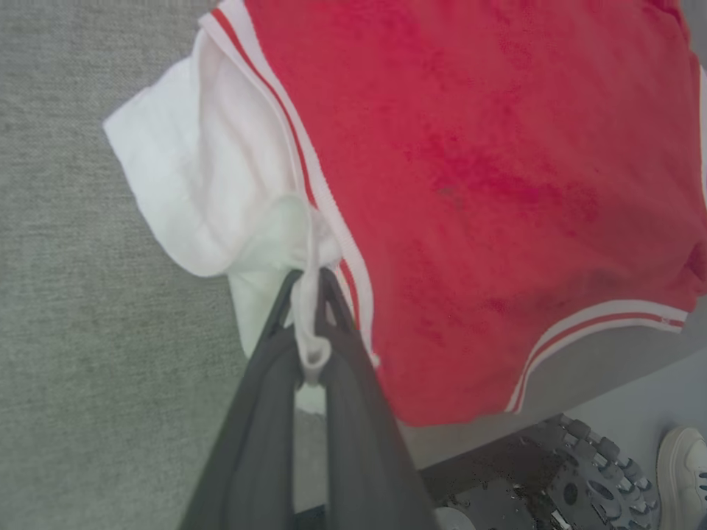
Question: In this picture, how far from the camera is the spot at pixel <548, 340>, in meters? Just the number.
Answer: 0.188

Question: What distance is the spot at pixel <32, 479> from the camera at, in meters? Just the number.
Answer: 0.101

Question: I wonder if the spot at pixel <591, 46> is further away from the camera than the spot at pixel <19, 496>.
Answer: Yep

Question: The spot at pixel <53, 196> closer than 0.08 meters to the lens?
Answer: Nope

